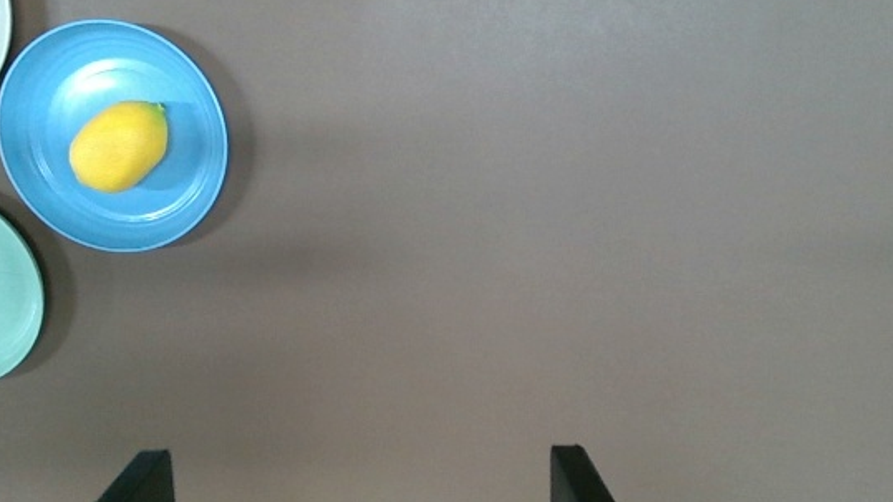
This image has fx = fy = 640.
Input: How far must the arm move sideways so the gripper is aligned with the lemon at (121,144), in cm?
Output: 21.6 cm left.
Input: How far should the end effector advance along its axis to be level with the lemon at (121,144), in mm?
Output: Roughly 366 mm.
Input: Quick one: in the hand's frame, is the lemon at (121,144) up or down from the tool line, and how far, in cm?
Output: 8.1 cm up.
